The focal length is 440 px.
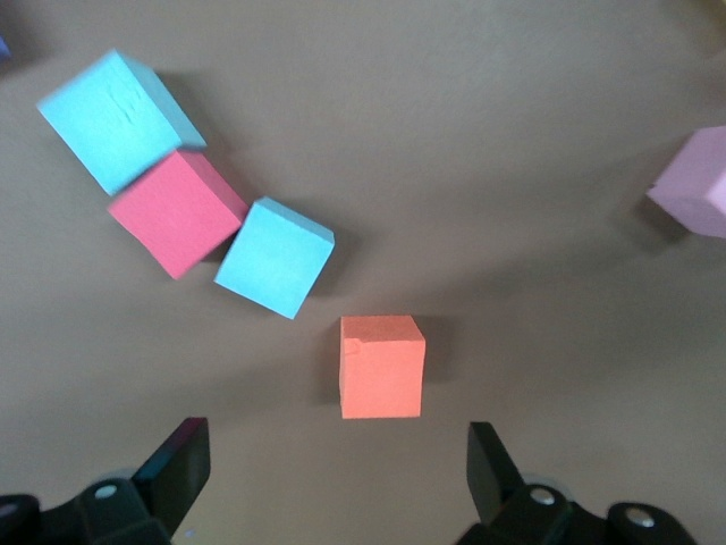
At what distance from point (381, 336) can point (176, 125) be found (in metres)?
0.194

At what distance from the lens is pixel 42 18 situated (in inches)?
11.49

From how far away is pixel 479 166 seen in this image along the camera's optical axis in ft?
1.123

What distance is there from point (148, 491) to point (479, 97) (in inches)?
12.65

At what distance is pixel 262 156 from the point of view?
1.072 ft

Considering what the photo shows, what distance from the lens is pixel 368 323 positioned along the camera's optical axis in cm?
34.7

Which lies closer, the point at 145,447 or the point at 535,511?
the point at 535,511

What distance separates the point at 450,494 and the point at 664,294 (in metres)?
0.268

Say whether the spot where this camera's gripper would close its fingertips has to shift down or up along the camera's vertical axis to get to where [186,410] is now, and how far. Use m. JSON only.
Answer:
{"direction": "down", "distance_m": 0.051}

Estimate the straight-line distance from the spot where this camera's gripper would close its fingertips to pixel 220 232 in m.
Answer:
0.170

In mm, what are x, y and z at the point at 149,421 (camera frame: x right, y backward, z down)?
(-185, -372, 123)

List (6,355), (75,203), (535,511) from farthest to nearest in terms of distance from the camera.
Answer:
(6,355) → (75,203) → (535,511)

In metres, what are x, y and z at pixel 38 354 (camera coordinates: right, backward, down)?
(-0.263, -0.349, 0.062)

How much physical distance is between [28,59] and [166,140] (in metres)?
0.130

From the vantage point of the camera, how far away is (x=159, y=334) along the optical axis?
354mm

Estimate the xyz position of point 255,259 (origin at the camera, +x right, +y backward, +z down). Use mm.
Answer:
(-72, -288, -12)

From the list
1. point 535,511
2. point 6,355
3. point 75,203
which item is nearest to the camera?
point 535,511

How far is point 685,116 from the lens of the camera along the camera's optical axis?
1.141ft

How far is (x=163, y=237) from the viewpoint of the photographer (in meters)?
0.278

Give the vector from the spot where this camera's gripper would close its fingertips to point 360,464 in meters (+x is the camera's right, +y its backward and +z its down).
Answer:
(0.004, -0.238, 0.110)

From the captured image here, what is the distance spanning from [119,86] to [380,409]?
0.265 meters

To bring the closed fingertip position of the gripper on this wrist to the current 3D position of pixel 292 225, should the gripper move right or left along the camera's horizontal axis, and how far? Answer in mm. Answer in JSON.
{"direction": "left", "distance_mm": 38}

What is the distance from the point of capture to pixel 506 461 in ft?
0.398

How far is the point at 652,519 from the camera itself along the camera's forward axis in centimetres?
9.3

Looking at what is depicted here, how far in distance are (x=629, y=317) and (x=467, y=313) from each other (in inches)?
5.85

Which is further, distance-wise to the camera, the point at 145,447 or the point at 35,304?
the point at 145,447
